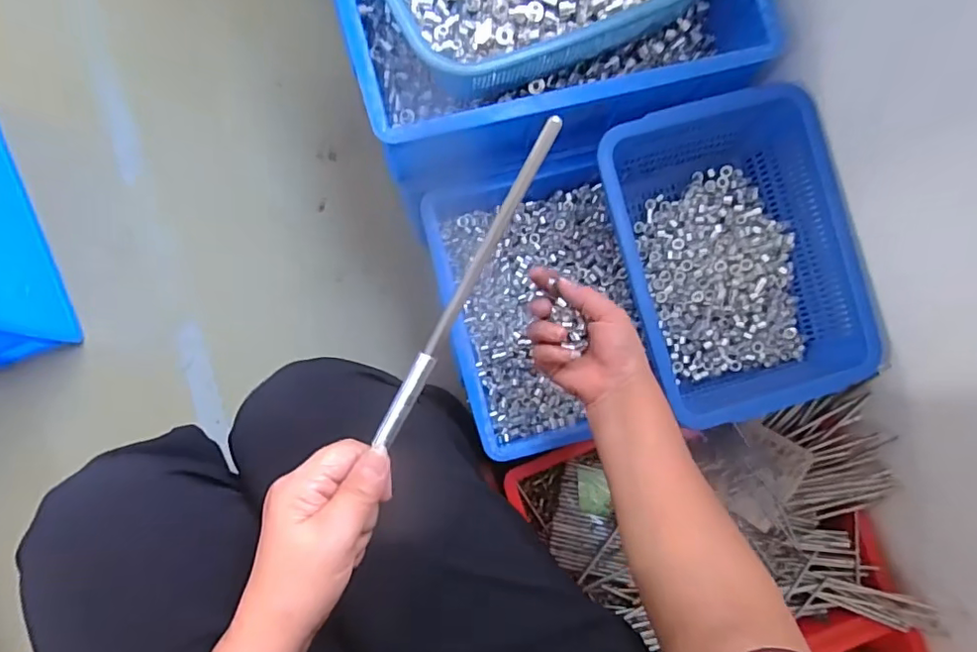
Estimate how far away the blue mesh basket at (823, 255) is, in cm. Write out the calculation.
Opposite edges: (693, 102), (788, 407)
True span ≈ 33.9 cm
Span in pixels = sqrt((788 - 693)^2 + (407 - 102)^2) = 319 px
Focal length ≈ 560 px
Depth = focal length * true span / span in pixels = 560 * 33.9 / 319 = 59.5 cm
